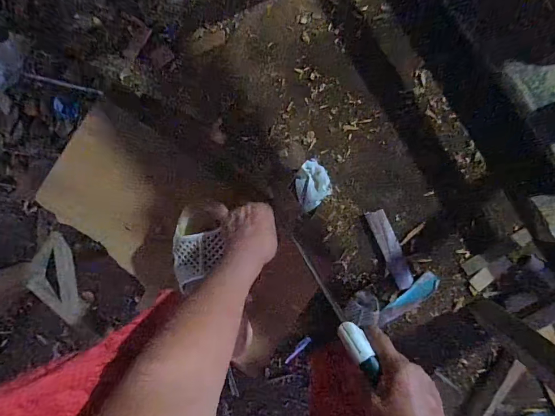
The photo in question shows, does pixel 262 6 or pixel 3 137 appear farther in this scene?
pixel 3 137

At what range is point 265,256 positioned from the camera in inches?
17.56

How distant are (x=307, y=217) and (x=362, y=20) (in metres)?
0.571

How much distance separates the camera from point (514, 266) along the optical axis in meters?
0.892

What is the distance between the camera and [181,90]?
109.1cm

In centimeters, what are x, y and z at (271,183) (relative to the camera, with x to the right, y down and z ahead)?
(-1.6, -7.1, 103.1)

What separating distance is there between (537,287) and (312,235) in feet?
1.939

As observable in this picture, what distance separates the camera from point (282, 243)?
104.5cm

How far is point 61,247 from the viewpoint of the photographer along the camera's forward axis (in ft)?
2.178

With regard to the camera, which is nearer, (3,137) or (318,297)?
(318,297)

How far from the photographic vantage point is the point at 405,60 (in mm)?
925

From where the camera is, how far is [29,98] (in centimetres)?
117.9

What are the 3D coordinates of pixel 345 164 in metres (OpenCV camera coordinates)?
(0.195, -0.125, 0.989)

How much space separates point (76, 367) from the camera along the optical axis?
10.75 inches

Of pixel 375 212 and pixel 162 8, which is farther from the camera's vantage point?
pixel 162 8

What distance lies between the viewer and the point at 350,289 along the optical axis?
0.990 m

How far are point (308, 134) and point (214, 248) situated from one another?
0.586 meters

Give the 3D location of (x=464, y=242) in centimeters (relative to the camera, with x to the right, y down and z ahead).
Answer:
(52.1, 9.6, 94.5)

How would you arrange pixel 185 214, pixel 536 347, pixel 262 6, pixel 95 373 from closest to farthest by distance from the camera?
1. pixel 95 373
2. pixel 185 214
3. pixel 536 347
4. pixel 262 6

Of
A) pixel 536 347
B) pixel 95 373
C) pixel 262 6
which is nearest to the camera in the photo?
pixel 95 373

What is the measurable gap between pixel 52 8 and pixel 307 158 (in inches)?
38.22

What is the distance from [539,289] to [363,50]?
78.0 centimetres

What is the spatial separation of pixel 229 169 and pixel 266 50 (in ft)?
1.199
